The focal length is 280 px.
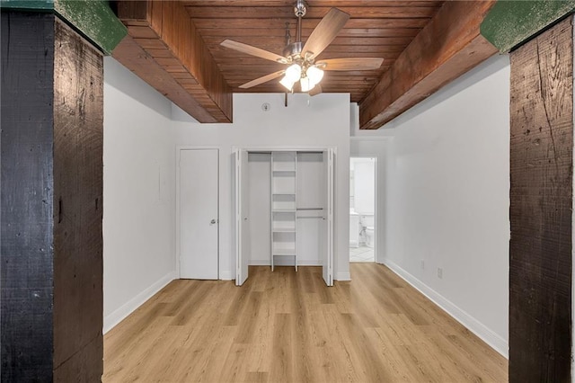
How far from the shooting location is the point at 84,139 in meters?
1.17

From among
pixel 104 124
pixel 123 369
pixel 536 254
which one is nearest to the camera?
pixel 536 254

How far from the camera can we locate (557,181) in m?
1.12

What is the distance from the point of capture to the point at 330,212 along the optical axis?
403 cm

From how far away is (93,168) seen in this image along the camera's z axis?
1.24 meters

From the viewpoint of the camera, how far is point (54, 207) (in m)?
1.02

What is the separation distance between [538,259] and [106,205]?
3.26 meters

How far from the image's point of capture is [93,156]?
124 centimetres

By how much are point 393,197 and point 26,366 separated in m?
4.70

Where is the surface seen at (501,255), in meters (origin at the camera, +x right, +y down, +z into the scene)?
(1.87, 0.56, 2.46)

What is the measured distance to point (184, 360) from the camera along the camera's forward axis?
2297mm

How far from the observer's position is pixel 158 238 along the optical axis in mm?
3869

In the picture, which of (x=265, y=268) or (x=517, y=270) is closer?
(x=517, y=270)

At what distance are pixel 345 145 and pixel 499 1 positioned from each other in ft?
9.34

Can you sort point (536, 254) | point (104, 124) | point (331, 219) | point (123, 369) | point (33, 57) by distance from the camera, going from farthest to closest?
1. point (331, 219)
2. point (104, 124)
3. point (123, 369)
4. point (536, 254)
5. point (33, 57)

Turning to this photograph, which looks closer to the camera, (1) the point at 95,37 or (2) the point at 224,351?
(1) the point at 95,37

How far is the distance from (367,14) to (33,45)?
2.14 meters

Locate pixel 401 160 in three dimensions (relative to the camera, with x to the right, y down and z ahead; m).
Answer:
(1.82, -0.50, 4.53)

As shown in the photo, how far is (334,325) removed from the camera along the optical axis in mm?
2873

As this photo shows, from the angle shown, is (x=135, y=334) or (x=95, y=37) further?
(x=135, y=334)

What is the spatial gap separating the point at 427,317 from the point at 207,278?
300cm

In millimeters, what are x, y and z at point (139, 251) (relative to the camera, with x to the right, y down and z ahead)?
(-1778, 719, 3393)

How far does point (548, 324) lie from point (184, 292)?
12.1 ft
